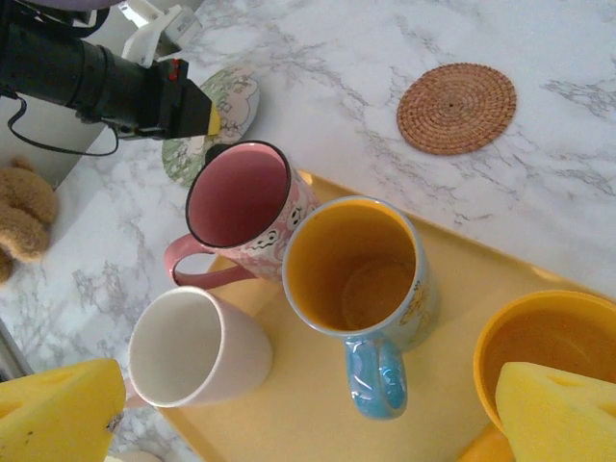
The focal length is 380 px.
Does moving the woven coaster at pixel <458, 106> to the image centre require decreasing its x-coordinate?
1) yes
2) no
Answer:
1
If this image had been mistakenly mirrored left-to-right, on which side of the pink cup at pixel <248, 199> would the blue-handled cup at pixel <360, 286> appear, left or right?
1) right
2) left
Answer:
2
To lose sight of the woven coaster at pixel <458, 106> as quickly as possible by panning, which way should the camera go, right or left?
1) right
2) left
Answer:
2
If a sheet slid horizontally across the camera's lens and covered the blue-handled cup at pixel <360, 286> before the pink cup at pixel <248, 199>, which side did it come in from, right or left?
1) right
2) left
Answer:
1
